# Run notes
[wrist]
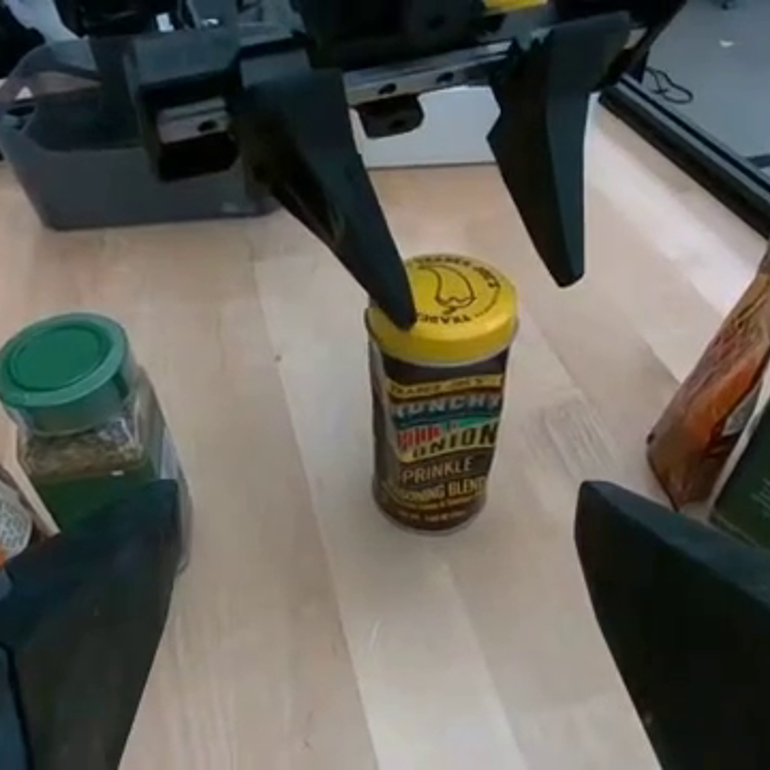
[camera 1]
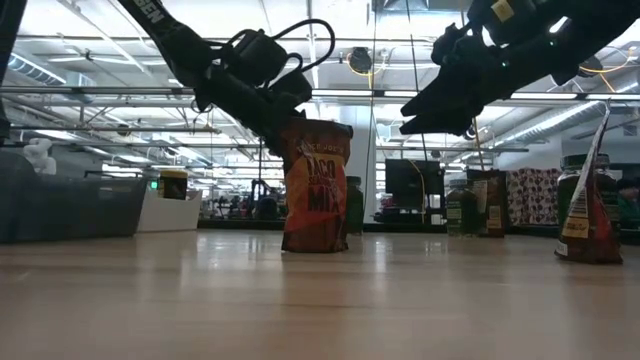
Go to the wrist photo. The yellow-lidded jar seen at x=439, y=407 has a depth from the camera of 235 mm.
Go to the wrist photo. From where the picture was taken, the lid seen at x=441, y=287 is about 231 mm away.
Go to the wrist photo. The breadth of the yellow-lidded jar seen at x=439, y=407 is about 44 mm.
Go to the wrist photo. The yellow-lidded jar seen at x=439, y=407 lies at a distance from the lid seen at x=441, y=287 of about 40 mm.
